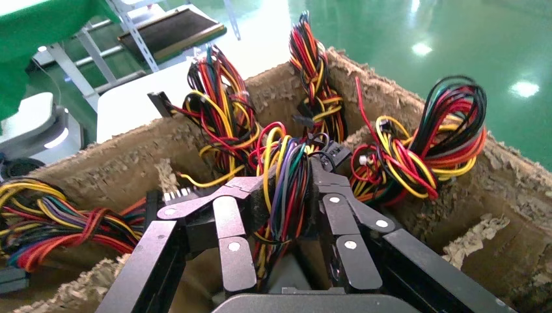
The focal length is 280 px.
At what distance from the camera does point (456, 300) appear (millimeters)? No need to be exact. Leave out the unit. 71
At what distance from the camera does point (155, 105) appear (millimeters)? No need to be exact. Leave out the unit. 230
At what distance from the camera does point (180, 88) appear (millimeters)? No need to be exact. Leave out the unit. 785
At what distance from the camera does point (396, 62) appear (millimeters)? No need to be exact. Leave out the unit. 1817
